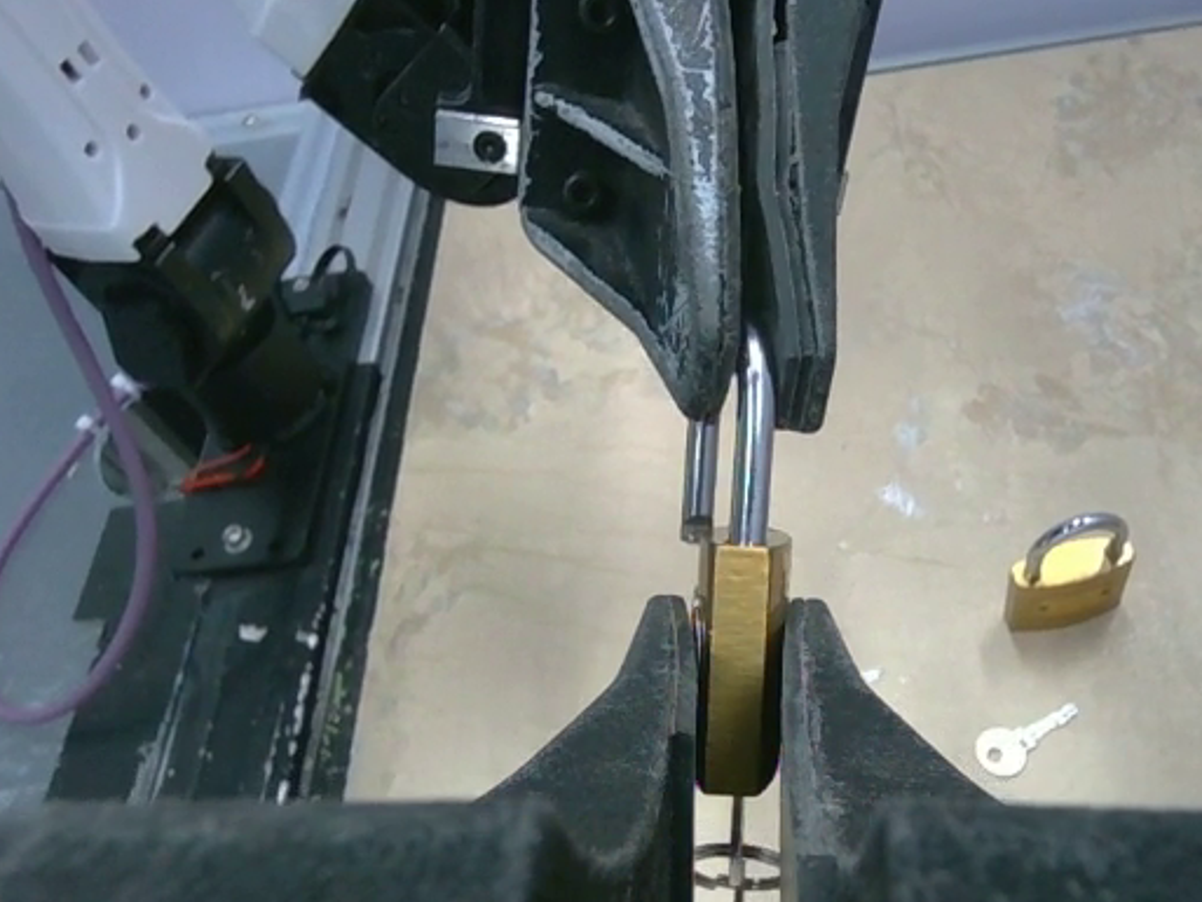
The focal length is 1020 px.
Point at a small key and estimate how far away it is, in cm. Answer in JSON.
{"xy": [1006, 743], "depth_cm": 39.8}
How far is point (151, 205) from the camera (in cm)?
40.2
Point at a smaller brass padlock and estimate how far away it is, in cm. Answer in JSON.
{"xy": [1067, 579], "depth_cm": 39.2}
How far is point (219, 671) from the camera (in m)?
0.464
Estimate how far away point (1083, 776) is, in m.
0.387
